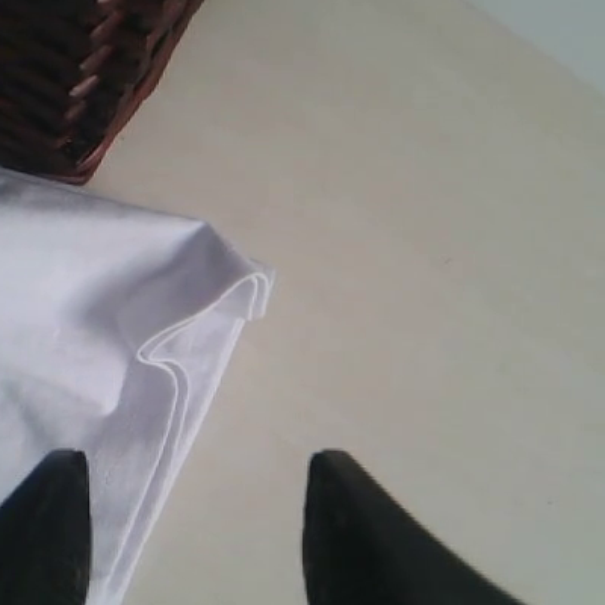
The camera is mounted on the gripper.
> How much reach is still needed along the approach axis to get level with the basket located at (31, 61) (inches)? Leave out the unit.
5.4
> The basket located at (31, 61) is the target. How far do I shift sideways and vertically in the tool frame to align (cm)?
left 4.7 / up 6.0
